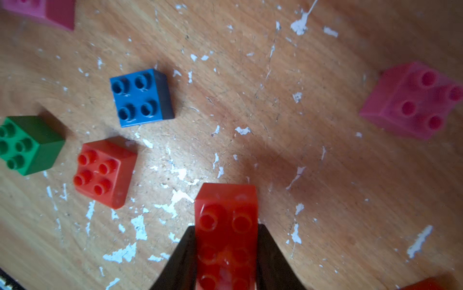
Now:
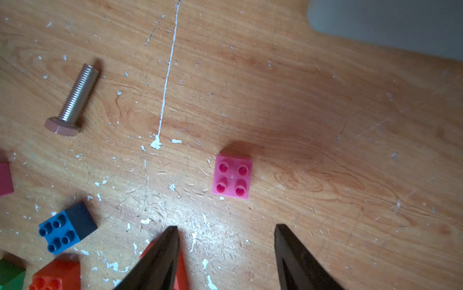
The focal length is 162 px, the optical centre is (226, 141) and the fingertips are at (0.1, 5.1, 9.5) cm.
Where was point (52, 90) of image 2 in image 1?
out of view
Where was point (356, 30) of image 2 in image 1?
out of view
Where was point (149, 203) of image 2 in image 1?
[256, 108]
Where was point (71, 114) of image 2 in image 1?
out of view
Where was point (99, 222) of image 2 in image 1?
[179, 111]
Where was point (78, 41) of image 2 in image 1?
out of view
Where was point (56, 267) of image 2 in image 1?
[110, 148]
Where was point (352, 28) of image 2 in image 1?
out of view
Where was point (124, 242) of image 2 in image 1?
[203, 147]
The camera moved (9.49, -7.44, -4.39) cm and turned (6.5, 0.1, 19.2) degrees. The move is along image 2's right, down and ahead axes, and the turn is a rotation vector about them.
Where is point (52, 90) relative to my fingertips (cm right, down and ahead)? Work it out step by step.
In image 1: out of view, so can't triangulate
Estimated depth ≈ 16.7 cm
Right of the camera ≈ -17.9 cm
Down from the camera ≈ -4.9 cm
Offset = (right, down, depth) − fingertips = (-17.9, -4.9, 16.7) − (0.1, 5.1, 9.5) = (-18.0, -10.0, 7.2) cm
Is that point where the fingertips would close? no
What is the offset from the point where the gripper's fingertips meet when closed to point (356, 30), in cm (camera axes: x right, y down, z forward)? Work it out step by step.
In image 1: out of view, so can't triangulate
Estimated depth ≈ 13.5 cm
Right of the camera ≈ 10.8 cm
Down from the camera ≈ -8.6 cm
Offset = (right, down, depth) − fingertips = (10.8, -8.6, 13.5) − (0.1, 5.1, 9.5) = (10.7, -13.7, 4.0) cm
Is that point where the fingertips would close? no
